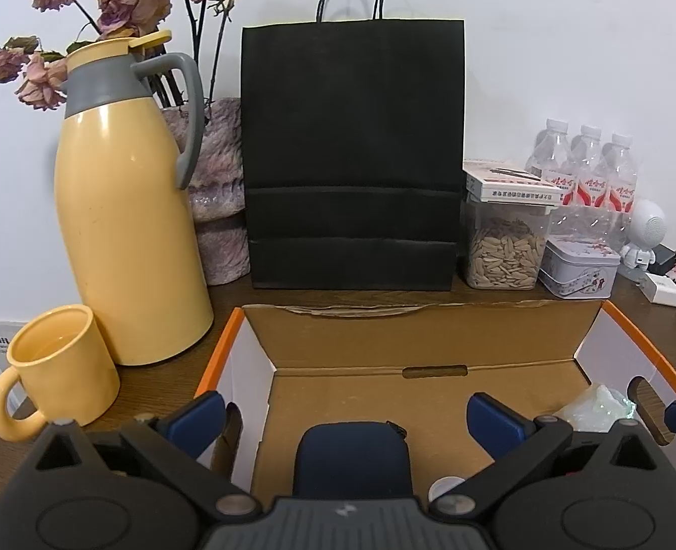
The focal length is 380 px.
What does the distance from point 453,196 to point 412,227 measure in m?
0.06

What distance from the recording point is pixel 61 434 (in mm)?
70

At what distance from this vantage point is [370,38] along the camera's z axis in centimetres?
35.2

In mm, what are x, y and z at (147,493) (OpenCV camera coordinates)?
(-36, 40, 54)

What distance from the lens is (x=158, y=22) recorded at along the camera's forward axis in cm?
29.5

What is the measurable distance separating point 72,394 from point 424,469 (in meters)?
0.29

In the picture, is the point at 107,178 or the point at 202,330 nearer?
the point at 107,178

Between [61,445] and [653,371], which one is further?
[653,371]

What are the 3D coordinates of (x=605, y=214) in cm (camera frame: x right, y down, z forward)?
(40.7, -10.2, 45.9)

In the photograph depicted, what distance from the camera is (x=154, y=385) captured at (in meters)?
0.31

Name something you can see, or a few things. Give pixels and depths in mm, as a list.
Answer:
- seed jar (505,250): 428 mm
- tin (580,265): 409 mm
- vase (218,194): 429 mm
- yellow thermos (129,225): 288 mm
- open cardboard box (411,336): 303 mm
- navy zip pouch (353,456): 209 mm

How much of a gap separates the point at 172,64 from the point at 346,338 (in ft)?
0.93

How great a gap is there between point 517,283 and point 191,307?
1.291 ft

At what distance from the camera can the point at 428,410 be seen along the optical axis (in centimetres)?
27.6

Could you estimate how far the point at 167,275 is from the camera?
326 mm

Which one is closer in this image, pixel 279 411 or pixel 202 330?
pixel 279 411

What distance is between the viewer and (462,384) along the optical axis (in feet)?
0.98

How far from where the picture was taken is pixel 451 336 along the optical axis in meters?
0.30
